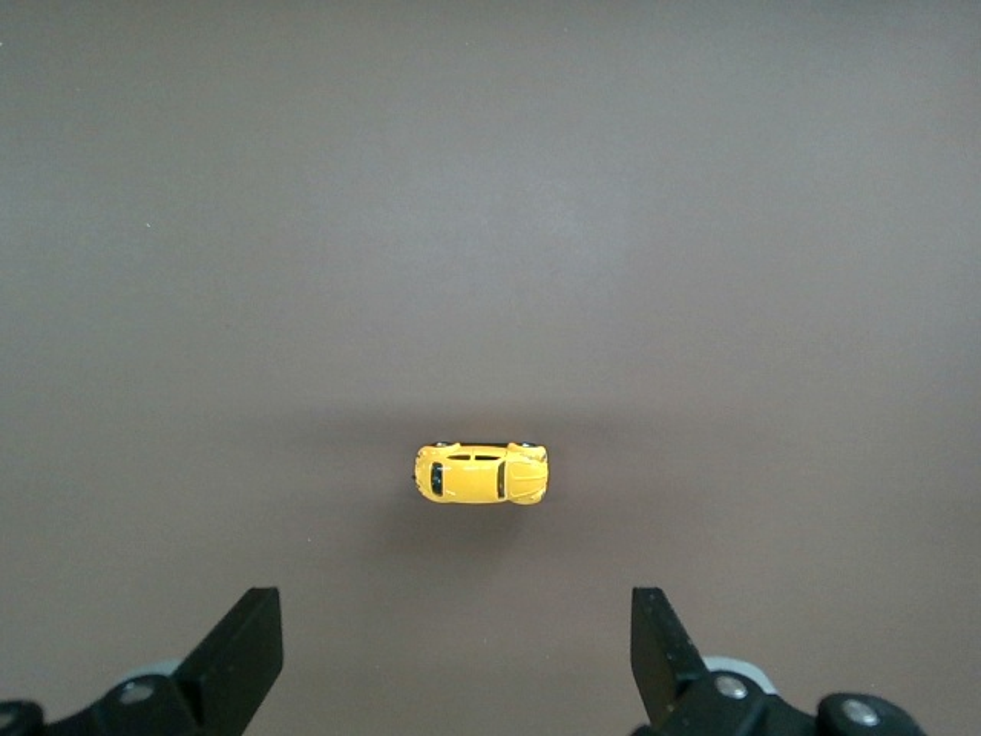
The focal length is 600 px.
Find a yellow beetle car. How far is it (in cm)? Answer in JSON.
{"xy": [454, 471], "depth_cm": 45.2}
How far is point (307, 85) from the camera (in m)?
0.46
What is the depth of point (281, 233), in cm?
47.0
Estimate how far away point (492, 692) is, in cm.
51.2
